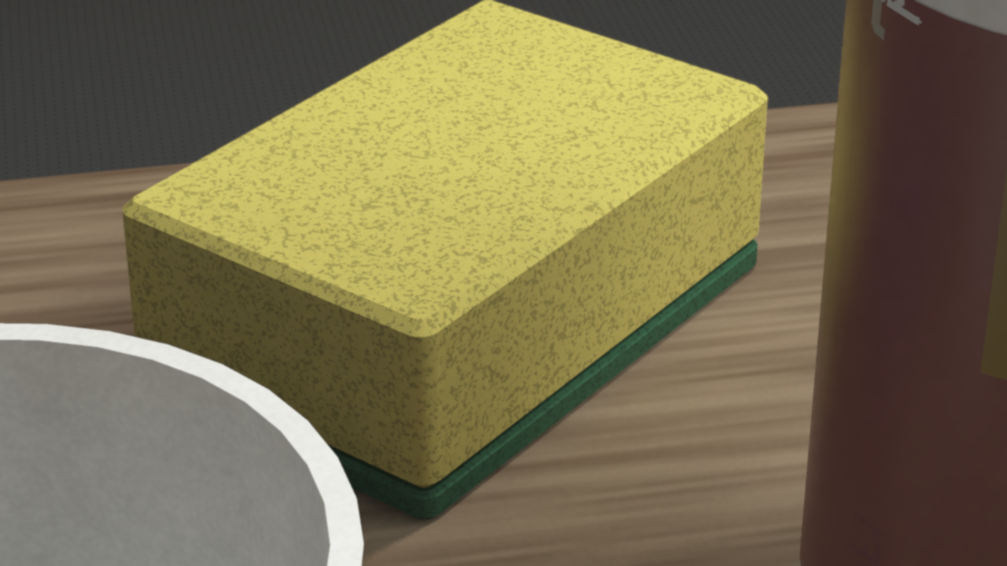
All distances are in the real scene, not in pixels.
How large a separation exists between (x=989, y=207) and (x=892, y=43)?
0.079ft

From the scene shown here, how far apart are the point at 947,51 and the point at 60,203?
248mm

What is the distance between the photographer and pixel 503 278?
39.4cm

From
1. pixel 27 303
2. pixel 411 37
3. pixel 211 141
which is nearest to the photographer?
pixel 27 303

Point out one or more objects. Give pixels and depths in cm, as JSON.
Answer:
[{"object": "sponge", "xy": [456, 241], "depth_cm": 40.1}]

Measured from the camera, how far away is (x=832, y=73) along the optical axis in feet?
6.787

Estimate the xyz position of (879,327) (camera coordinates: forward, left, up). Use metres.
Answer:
(0.320, -0.051, -0.006)

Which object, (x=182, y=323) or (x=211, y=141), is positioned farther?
(x=211, y=141)

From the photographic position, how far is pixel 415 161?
16.74 inches

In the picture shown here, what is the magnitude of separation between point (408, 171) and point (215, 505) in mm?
185

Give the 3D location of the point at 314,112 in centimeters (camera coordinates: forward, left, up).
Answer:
(44.1, 3.5, 3.2)

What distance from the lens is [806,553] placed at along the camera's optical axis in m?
0.359

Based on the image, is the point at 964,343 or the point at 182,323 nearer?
the point at 964,343

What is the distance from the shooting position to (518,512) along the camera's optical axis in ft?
1.320

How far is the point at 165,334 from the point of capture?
0.421m

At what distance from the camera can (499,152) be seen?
0.428 metres

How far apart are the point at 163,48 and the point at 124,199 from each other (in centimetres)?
164.4

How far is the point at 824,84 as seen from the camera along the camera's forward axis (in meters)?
2.051
